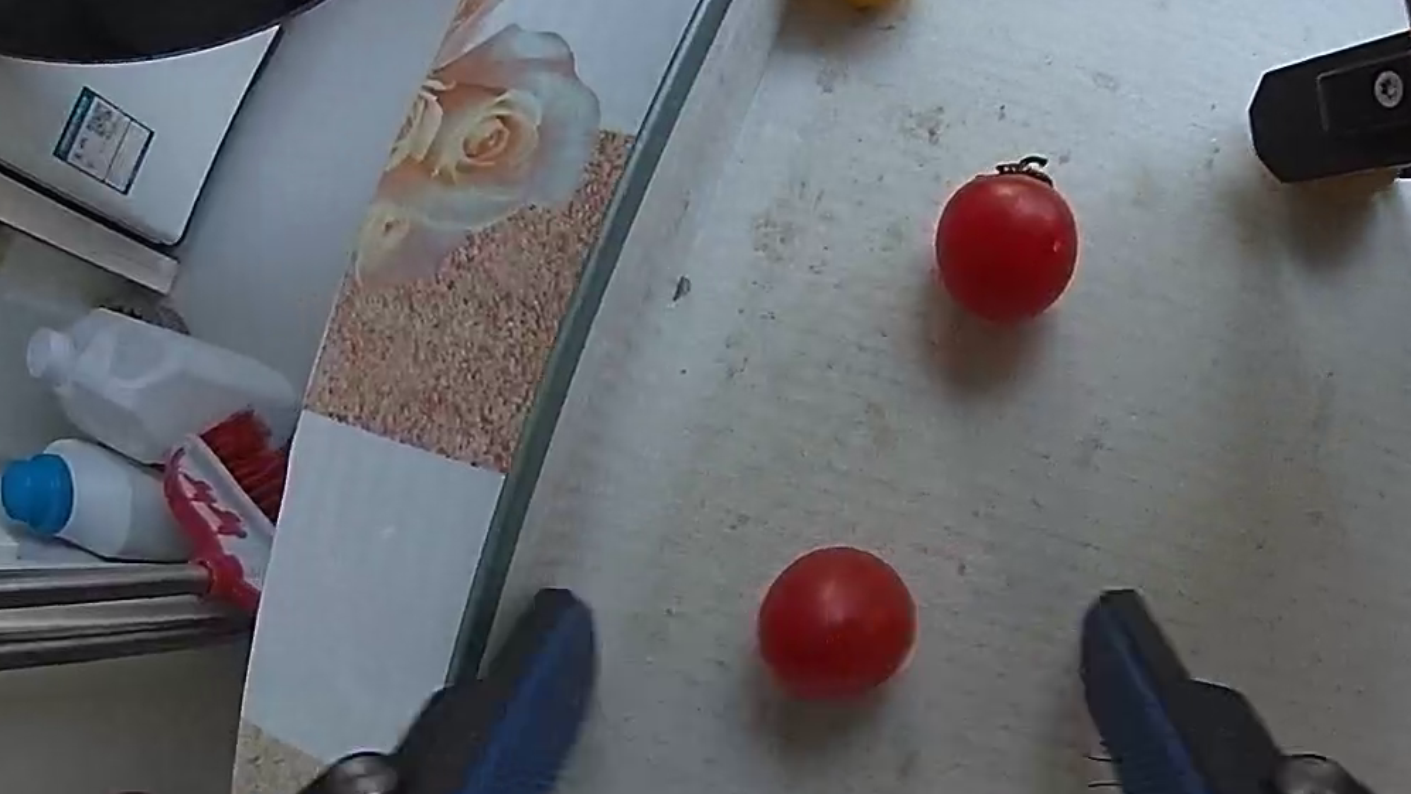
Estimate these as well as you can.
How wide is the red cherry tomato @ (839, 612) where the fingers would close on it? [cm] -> It measures about 2 cm.
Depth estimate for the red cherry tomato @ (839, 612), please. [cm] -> Its depth is about 11 cm.
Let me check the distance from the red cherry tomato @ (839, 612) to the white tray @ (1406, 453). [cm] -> Estimated: 10 cm.
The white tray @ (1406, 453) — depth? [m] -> The white tray @ (1406, 453) sits about 0.13 m away.
